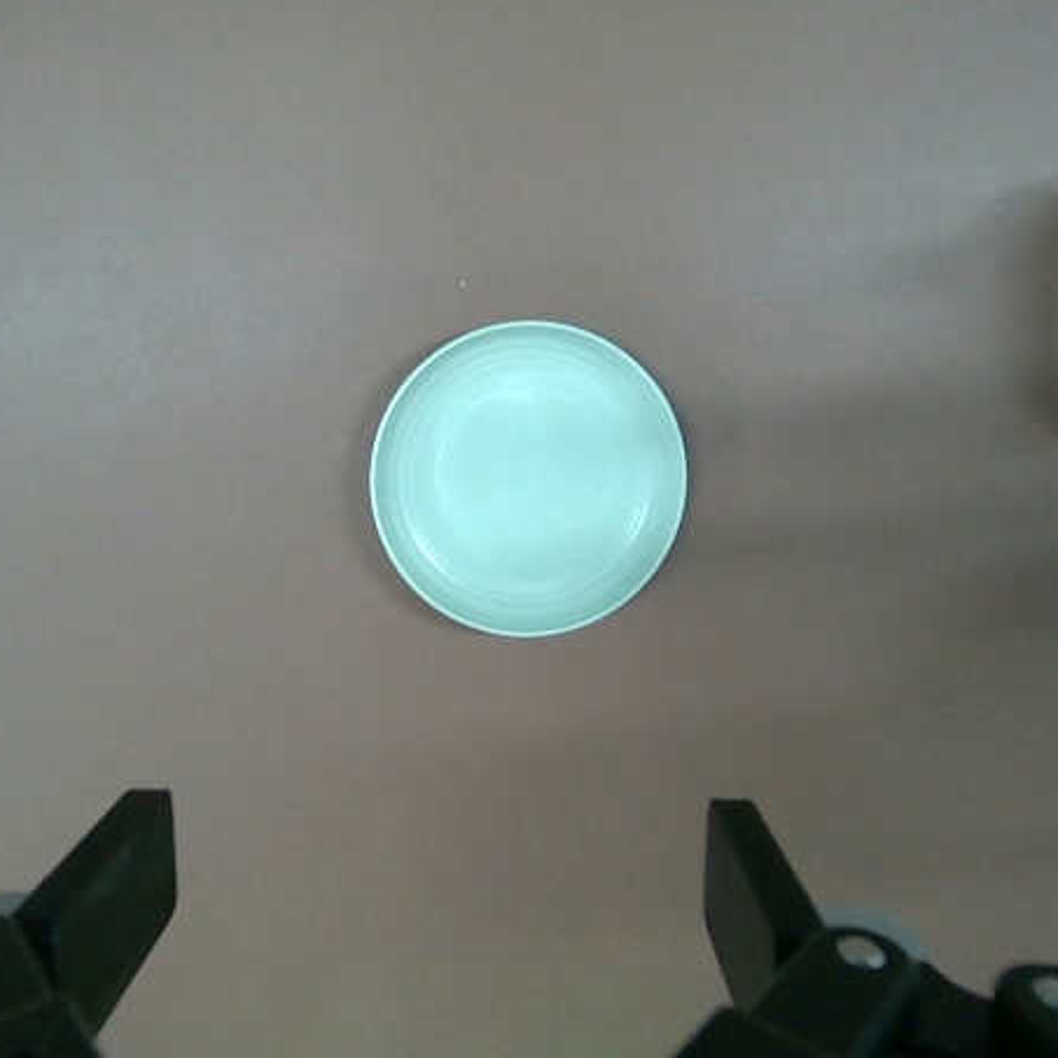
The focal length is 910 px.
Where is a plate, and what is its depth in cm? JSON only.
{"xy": [529, 463], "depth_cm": 54.0}
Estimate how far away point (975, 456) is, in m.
0.540
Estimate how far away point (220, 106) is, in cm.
50.7
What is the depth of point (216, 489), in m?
0.542
